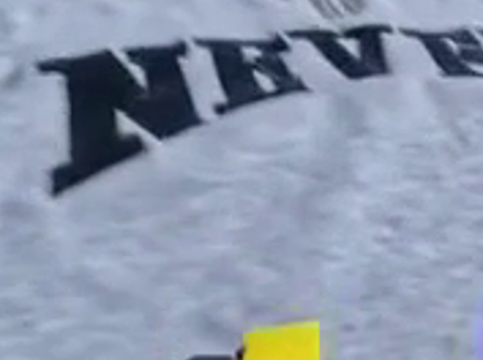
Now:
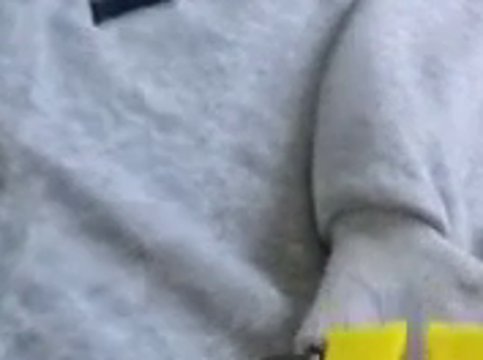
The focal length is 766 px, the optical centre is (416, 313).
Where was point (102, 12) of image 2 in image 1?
[63, 181]
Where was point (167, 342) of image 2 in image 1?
out of view
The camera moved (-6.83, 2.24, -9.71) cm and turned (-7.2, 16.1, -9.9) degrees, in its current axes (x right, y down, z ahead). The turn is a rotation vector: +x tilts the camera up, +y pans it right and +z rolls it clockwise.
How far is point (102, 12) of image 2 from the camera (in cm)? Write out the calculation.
In image 1: (63, 181)
Lens distortion: too large to triangulate
Estimated depth ≈ 35.5 cm
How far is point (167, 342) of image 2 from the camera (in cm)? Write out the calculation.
In image 1: out of view, so can't triangulate
Estimated depth ≈ 25.7 cm
